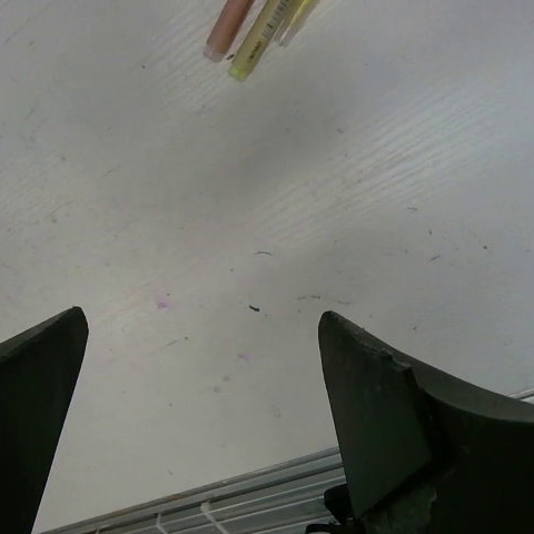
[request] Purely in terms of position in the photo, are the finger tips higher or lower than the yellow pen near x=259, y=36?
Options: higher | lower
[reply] lower
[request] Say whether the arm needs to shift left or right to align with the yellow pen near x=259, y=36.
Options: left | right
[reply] right
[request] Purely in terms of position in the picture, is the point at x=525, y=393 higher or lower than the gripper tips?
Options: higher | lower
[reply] lower
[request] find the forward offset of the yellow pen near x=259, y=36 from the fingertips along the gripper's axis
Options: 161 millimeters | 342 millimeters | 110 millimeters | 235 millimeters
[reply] 161 millimeters
